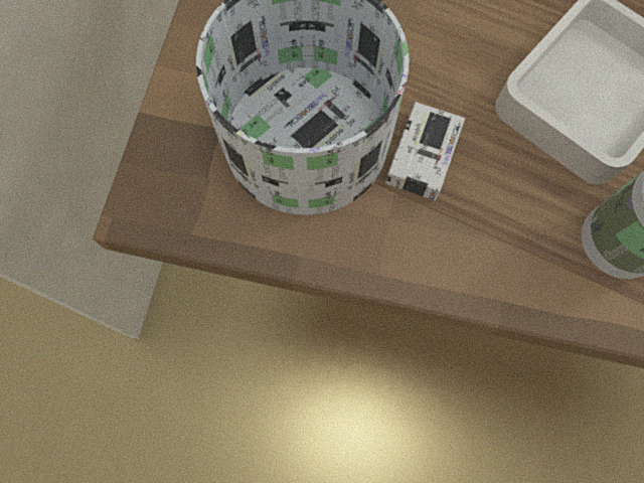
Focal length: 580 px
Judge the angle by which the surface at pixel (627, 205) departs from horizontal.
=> 90°
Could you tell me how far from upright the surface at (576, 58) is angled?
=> 90°
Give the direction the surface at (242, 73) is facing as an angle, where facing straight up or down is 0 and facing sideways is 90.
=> 89°
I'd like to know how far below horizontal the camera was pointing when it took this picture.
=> 72°
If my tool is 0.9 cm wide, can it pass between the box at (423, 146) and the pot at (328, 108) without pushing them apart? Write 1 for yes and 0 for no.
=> 0
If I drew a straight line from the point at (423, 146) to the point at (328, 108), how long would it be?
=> 7.8 cm
